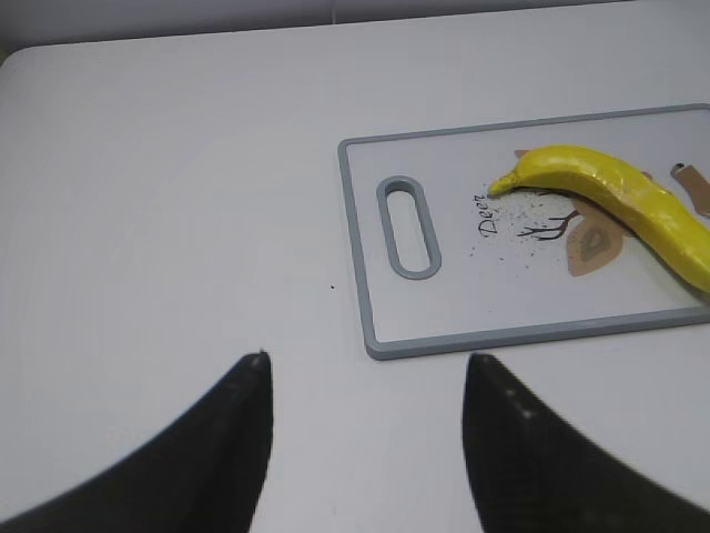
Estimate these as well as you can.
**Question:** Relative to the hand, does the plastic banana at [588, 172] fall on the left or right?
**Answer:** From what I can see, right.

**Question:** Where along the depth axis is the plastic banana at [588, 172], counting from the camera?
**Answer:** The camera is 41.1 centimeters from the plastic banana at [588, 172].

